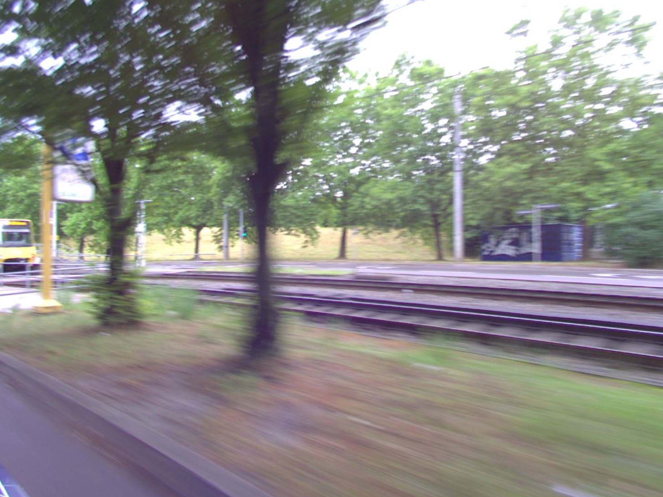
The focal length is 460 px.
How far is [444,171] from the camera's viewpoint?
96.5ft

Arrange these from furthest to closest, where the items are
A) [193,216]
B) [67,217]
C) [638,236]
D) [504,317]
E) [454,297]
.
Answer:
[67,217], [193,216], [638,236], [454,297], [504,317]

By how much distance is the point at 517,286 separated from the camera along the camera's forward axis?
46.0ft

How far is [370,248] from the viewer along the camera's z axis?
52163 millimetres

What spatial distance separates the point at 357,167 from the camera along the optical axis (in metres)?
34.0

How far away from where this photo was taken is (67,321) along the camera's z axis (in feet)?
28.2

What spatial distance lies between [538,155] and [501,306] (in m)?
16.7

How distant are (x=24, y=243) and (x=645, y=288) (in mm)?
34833

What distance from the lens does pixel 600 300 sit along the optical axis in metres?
11.2

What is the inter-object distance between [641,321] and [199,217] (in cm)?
4240

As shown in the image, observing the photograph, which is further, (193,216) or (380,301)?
(193,216)

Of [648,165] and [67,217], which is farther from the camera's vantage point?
[67,217]

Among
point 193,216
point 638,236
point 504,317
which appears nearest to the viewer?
point 504,317

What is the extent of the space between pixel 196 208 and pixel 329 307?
38.0 metres

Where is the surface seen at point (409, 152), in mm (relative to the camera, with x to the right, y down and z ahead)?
(4982, -5930, 28664)

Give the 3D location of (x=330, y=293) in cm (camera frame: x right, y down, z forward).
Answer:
(-2, 129, 1339)

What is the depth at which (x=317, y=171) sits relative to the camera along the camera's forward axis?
34737 millimetres

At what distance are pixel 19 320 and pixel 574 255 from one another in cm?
3173

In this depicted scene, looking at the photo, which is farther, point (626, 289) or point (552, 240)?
point (552, 240)

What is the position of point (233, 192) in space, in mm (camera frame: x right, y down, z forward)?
(-8328, -4624, 39116)

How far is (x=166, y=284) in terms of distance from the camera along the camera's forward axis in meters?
10.2

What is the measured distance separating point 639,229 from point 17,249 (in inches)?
1386

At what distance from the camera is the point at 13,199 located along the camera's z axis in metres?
56.9
